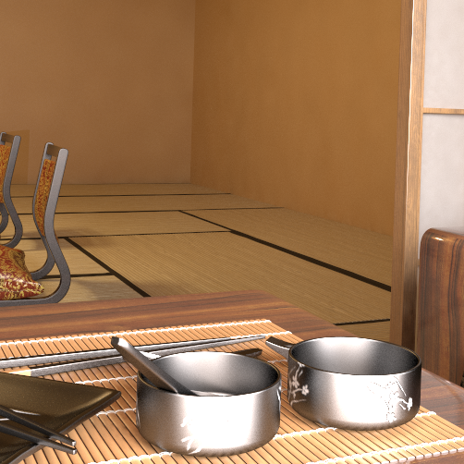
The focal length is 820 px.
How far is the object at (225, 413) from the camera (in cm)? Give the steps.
Edges: (136, 403), (280, 403)
Actual span ≈ 8.4 cm
Span in the image = 280 − 136 = 144 px
Distance from the camera = focal length × actual span / span in the image = 820 × 8.4 / 144 = 47.8 cm
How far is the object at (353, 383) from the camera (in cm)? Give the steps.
Edges: (288, 383), (421, 383)
Actual span ≈ 8.5 cm
Span in the image = 421 − 288 = 133 px
Distance from the camera = focal length × actual span / span in the image = 820 × 8.5 / 133 = 52.4 cm
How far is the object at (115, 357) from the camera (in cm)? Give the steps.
Edges: (9, 370), (264, 337)
Actual span ≈ 19.5 cm
Span in the image = √((264 − 9)² + (370 − 337)²) = 257 px
Distance from the camera = focal length × actual span / span in the image = 820 × 19.5 / 257 = 62.2 cm
